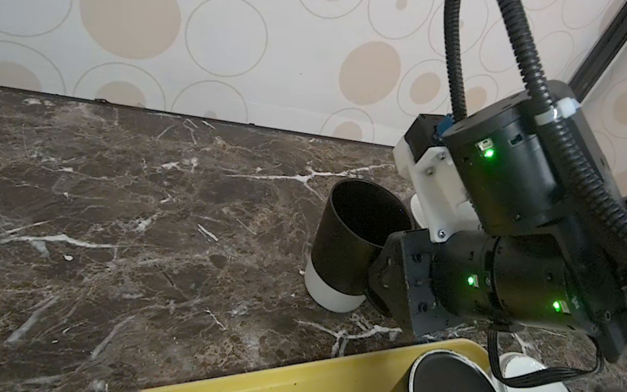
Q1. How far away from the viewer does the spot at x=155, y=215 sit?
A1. approximately 46.5 centimetres

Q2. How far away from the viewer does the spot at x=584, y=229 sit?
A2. approximately 20.1 centimetres

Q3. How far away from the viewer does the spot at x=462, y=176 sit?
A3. approximately 22.9 centimetres

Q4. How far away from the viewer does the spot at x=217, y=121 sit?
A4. approximately 62.2 centimetres

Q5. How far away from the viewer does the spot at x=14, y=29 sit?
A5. approximately 52.3 centimetres

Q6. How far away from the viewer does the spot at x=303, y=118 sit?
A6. approximately 70.3 centimetres

